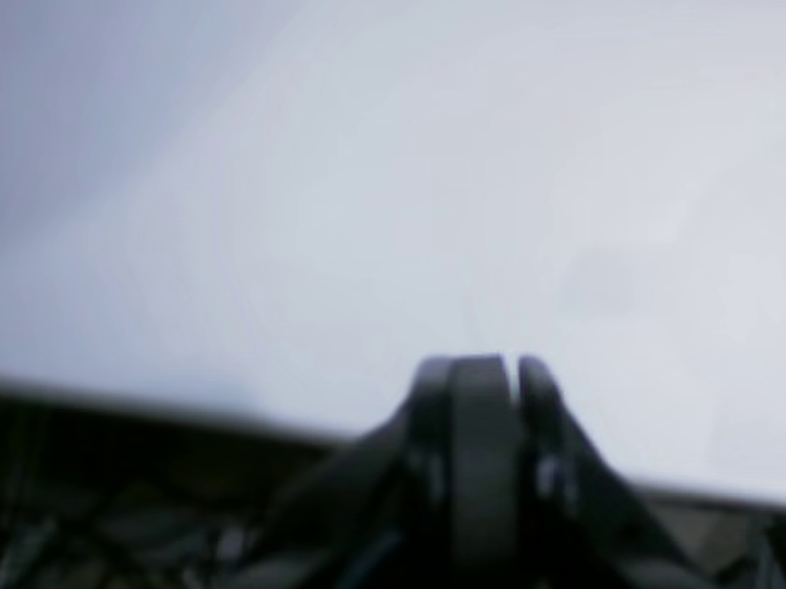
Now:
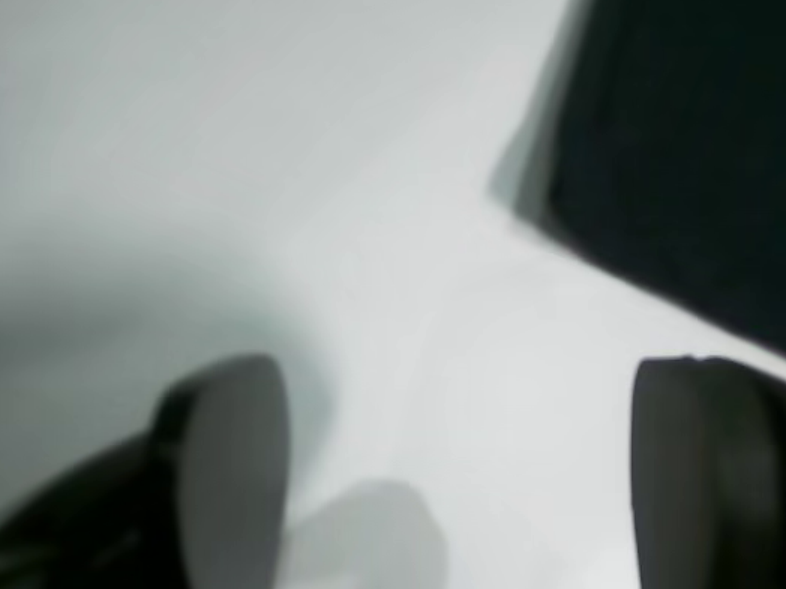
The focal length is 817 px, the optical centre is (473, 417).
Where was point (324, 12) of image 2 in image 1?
out of view
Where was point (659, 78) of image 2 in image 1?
out of view
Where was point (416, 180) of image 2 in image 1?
out of view
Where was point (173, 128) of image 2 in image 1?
out of view
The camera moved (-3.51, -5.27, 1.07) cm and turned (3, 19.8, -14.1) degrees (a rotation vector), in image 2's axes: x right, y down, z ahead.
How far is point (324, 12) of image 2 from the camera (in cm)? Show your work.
Match in image 1: out of view, so can't triangulate
Depth by eye ≈ 16.6 cm
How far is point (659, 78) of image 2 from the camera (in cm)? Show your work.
Match in image 1: out of view, so can't triangulate
Depth by eye ≈ 18.9 cm
